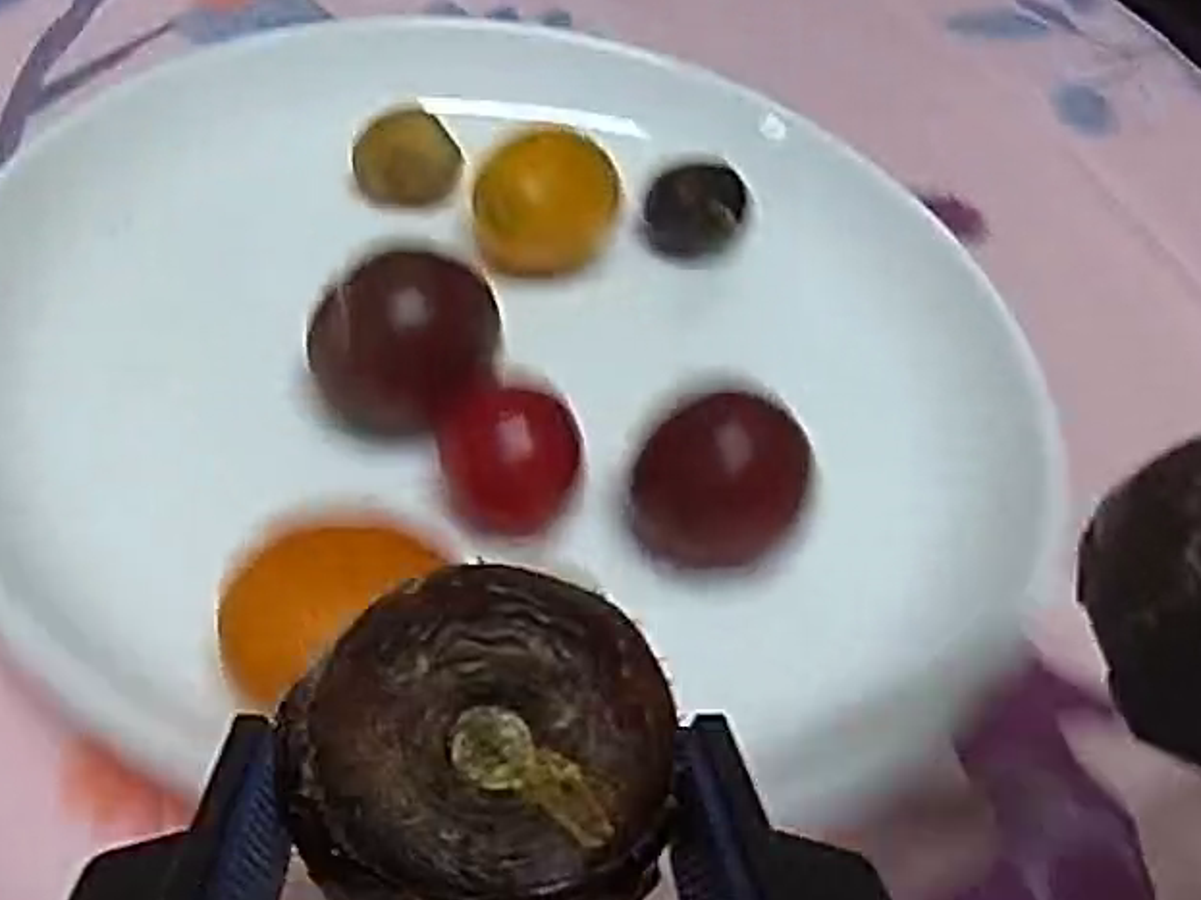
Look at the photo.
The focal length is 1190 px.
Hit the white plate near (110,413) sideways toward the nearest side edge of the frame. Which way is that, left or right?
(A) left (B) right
(A) left
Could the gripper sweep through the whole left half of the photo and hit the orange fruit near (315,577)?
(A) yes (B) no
(A) yes
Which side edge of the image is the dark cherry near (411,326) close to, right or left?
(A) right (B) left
(B) left
